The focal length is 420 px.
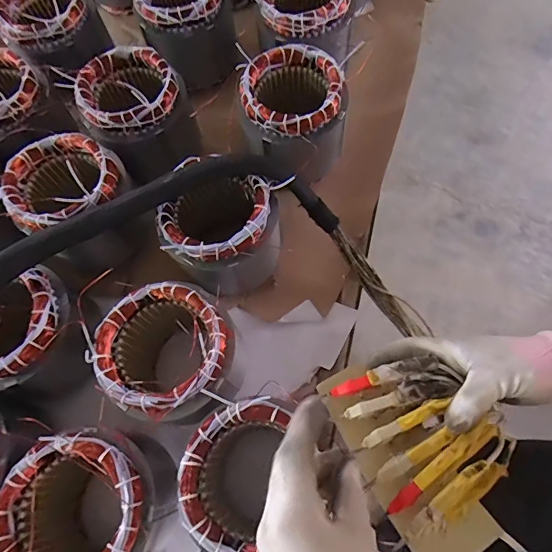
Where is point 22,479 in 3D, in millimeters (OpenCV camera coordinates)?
(-250, 200, 412)

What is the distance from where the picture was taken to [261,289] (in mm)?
631

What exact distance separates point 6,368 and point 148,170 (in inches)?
14.14

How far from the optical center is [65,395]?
23.41 inches

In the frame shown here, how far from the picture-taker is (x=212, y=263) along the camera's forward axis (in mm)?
515

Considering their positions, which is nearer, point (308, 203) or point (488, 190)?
point (308, 203)

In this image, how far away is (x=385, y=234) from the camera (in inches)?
65.05

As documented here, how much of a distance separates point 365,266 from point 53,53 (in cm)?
61.6

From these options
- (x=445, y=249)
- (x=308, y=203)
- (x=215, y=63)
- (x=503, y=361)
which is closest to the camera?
(x=503, y=361)

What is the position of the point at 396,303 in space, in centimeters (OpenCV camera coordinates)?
(16.8, 3.8, 58.2)

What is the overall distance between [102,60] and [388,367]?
59.3cm

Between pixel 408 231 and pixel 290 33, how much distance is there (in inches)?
45.36

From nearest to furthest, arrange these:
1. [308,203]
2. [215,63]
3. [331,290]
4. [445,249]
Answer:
[308,203] < [331,290] < [215,63] < [445,249]

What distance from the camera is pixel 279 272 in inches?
24.87

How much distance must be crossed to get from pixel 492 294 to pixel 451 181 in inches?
21.00

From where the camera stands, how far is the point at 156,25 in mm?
671

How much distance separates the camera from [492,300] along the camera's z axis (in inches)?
58.37

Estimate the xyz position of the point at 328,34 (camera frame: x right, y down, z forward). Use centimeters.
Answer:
(8.3, -38.2, 65.9)

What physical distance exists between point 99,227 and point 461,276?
1.374 meters

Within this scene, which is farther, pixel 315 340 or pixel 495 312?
pixel 495 312

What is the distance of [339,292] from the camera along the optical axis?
0.627 meters

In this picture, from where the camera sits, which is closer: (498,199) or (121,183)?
(121,183)

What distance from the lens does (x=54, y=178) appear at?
59.1 cm
